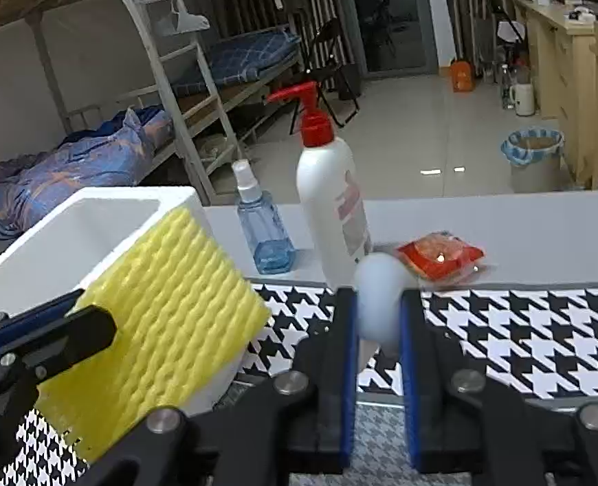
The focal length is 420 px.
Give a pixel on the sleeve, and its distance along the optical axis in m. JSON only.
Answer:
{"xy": [171, 309], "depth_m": 0.163}

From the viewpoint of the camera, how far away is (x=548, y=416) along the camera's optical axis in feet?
0.222

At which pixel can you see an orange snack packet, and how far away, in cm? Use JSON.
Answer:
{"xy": [439, 254], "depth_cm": 38.0}

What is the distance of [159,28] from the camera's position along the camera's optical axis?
1950 millimetres

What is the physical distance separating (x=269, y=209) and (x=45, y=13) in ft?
9.121

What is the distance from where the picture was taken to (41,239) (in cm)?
33.9

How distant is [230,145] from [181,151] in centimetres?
29.0

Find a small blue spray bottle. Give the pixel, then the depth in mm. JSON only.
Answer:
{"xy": [260, 225], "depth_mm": 446}

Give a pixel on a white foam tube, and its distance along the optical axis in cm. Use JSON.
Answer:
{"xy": [381, 295], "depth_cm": 12.5}

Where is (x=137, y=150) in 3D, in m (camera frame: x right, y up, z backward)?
(-0.691, 0.361, -1.651)

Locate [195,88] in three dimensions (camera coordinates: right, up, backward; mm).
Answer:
(-834, 1156, -3042)

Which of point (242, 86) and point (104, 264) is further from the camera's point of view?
point (242, 86)

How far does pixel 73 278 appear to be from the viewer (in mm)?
367

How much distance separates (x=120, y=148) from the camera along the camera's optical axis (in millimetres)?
1609

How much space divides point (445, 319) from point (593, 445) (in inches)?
11.93

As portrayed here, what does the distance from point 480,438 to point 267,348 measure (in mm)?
327

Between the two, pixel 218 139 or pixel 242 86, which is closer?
pixel 218 139

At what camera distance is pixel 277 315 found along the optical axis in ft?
1.361

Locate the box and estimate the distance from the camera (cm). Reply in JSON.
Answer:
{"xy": [34, 268], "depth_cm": 33.1}

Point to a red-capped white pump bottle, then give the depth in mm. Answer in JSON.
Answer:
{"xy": [329, 198], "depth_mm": 355}

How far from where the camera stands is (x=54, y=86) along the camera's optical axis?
7.552ft

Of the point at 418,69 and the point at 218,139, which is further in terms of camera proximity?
the point at 418,69

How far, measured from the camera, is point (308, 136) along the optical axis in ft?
1.137
